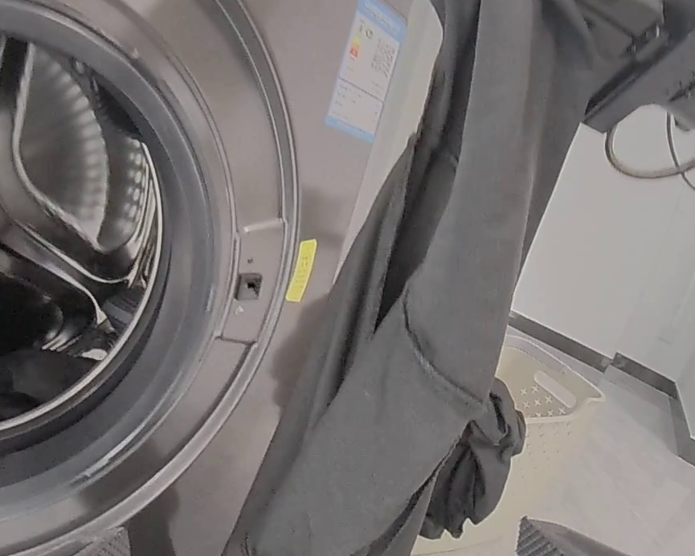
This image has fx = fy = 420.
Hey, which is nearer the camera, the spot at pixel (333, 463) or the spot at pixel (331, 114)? the spot at pixel (333, 463)
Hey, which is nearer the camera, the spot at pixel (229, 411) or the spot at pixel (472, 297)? the spot at pixel (472, 297)
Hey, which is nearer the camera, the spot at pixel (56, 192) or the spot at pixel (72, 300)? the spot at pixel (56, 192)
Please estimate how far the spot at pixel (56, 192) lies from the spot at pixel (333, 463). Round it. 19 inches
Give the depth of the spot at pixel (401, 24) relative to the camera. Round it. 13 inches
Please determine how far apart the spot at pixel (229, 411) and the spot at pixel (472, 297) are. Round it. 11 inches
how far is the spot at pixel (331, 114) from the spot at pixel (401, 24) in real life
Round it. 4 inches
